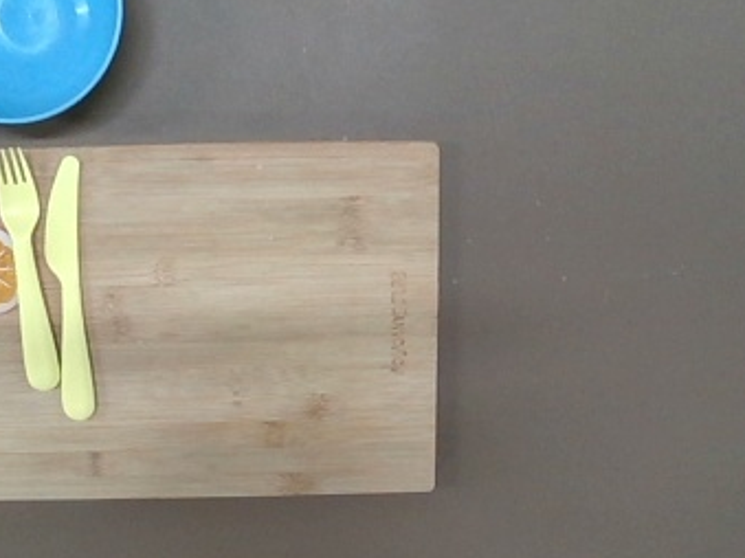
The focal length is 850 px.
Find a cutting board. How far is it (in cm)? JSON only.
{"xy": [258, 275], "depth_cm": 55.4}
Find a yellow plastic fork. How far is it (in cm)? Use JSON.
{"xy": [18, 205], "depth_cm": 53.8}
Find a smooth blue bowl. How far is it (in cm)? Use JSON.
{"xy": [5, 1], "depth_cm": 52.1}
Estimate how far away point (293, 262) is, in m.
0.553
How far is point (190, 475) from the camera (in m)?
0.578
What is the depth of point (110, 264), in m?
0.551
